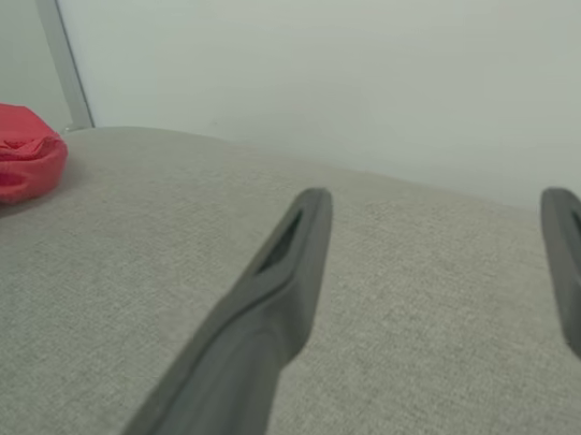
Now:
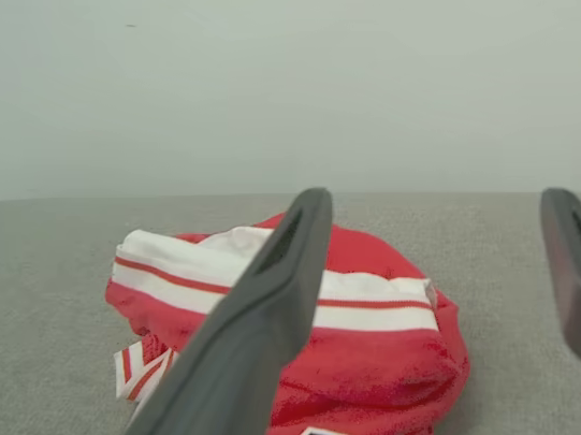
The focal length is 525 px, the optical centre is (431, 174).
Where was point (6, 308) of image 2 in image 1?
[128, 293]
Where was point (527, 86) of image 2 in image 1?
out of view
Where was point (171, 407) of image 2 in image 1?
on the gripper
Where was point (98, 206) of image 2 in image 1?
[270, 164]
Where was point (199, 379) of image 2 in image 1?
on the gripper
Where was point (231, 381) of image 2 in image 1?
on the gripper
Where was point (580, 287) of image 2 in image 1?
on the gripper
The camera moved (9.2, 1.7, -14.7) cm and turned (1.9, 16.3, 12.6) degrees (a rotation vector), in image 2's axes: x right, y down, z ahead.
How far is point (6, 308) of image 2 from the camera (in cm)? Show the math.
In image 1: (128, 293)
Lens distortion: too large to triangulate
Depth by eye ≈ 36.7 cm
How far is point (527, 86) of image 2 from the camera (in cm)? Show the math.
In image 1: out of view, so can't triangulate
Depth by eye ≈ 60.5 cm
